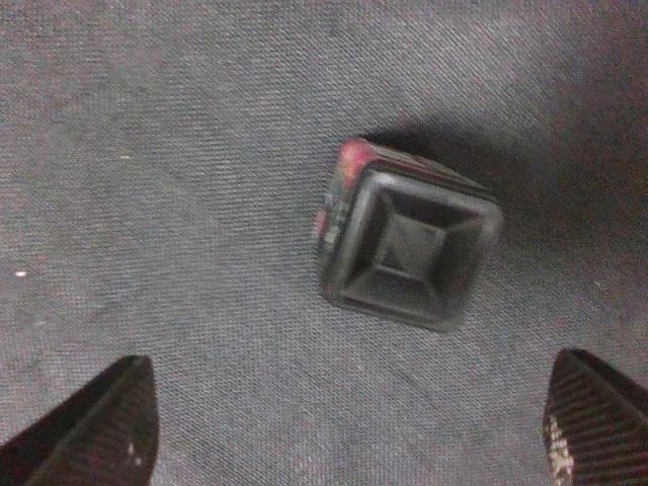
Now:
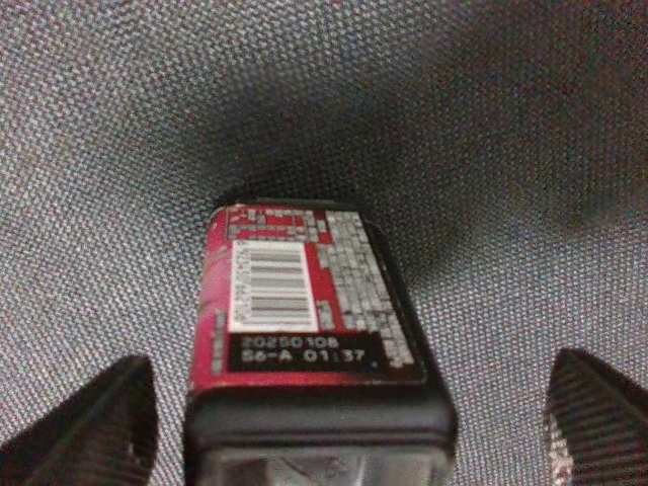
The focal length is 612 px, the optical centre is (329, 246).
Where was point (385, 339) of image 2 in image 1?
[464, 180]
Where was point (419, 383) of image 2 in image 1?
[486, 189]
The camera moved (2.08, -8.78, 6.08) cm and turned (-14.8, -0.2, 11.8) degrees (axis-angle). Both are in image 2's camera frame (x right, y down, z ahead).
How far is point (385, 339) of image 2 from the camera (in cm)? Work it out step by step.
In image 1: (464, 180)
Lens distortion: small
Without the rotation = (464, 180) rotated by (14.8, 0.2, -11.8) degrees = (441, -17)
Parallax in y = -17 - 339 = -356 px
Pixels from centre = -17 - 246 = -263 px
Depth = (focal length × move down - pixels from centre × move ahead) / parallax = (612 × (-8.78) - (-263) × 6.08) / (-356) = (-5373.36 - (-1599.04)) / (-356) = -3774.32 / (-356) = 10.6 cm
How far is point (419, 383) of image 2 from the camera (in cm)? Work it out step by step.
In image 1: (486, 189)
Lens distortion: small
Without the rotation = (486, 189) rotated by (14.8, 0.2, -11.8) degrees = (466, -12)
Parallax in y = -12 - 383 = -395 px
Pixels from centre = -12 - 246 = -258 px
Depth = (focal length × move down - pixels from centre × move ahead) / parallax = (612 × (-8.78) - (-258) × 6.08) / (-395) = (-5373.36 - (-1568.64)) / (-395) = -3804.72 / (-395) = 9.6 cm
